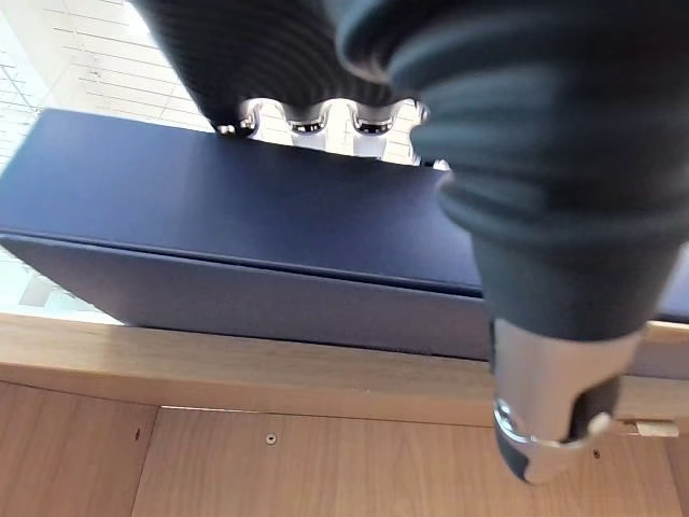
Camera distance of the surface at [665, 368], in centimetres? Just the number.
12.6
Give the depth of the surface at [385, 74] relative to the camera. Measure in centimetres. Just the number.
6.1
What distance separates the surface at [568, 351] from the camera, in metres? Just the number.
0.062
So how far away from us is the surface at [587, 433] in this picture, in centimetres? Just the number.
7.5
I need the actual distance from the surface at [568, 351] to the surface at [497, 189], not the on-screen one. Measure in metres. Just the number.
0.036
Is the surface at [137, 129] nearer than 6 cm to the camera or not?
No
